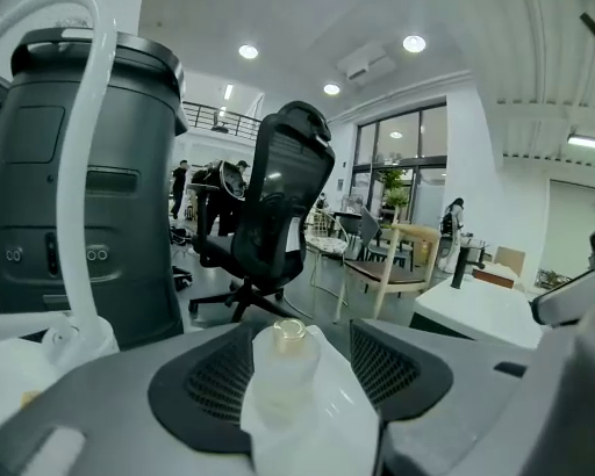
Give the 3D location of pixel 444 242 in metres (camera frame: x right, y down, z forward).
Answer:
(2.966, 0.081, 2.900)

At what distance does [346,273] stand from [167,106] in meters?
1.077

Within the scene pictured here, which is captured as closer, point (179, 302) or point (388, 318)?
point (179, 302)

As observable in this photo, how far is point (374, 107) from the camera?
472.8 centimetres

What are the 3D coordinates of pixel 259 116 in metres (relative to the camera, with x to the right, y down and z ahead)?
(-1.251, -3.900, 4.974)

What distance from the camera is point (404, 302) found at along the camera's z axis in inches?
58.93

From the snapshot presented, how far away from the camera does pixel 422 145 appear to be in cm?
400.3

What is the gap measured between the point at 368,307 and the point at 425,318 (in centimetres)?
102.0

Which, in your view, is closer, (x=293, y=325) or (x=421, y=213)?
(x=293, y=325)

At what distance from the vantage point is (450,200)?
3233 mm

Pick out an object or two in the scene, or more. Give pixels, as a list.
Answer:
- black mesh office chair (273, 207)
- dark grey bin (133, 223)

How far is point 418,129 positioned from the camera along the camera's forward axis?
4.015m

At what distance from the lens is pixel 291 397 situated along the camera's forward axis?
148mm

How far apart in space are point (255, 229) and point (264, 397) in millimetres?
619

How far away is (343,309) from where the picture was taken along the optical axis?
4.165 ft

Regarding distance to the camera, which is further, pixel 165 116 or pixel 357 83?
pixel 357 83

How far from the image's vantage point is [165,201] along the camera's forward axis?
0.445m

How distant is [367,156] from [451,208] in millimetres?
3759
